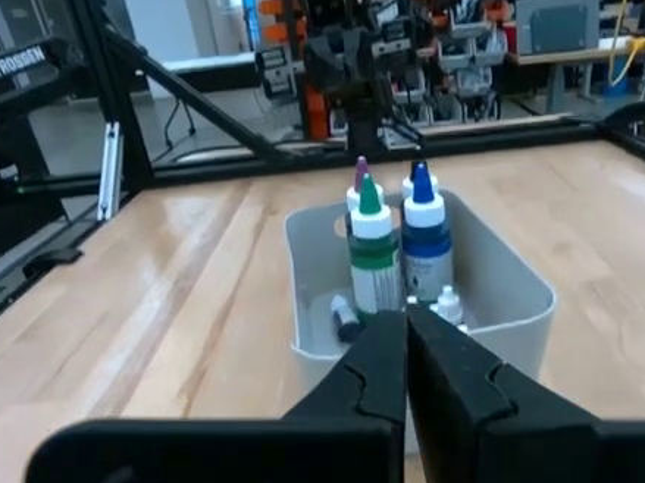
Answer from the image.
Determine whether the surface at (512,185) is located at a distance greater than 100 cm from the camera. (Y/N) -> N
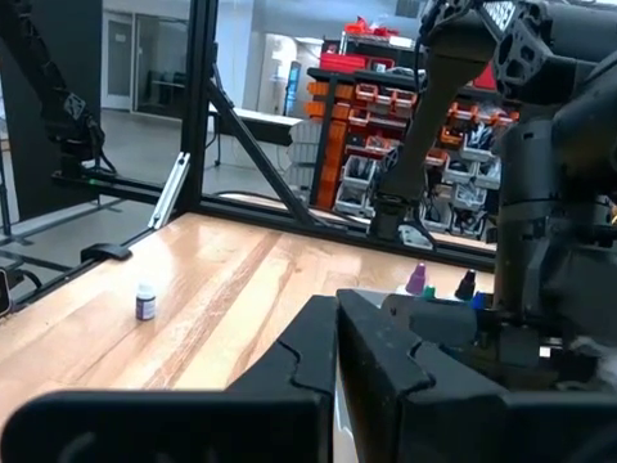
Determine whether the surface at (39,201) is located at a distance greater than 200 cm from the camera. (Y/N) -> Y
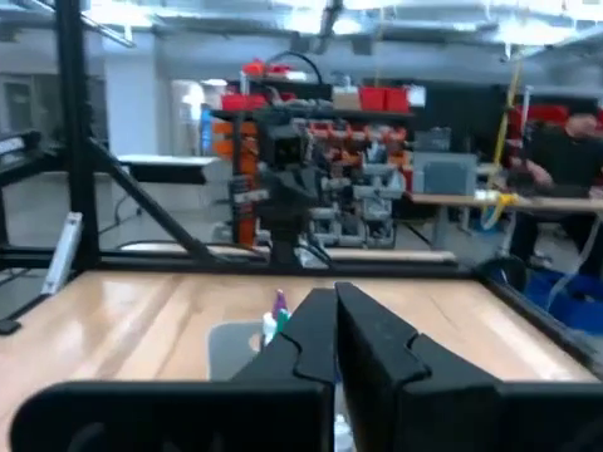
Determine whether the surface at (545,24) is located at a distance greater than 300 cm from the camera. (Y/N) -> Y
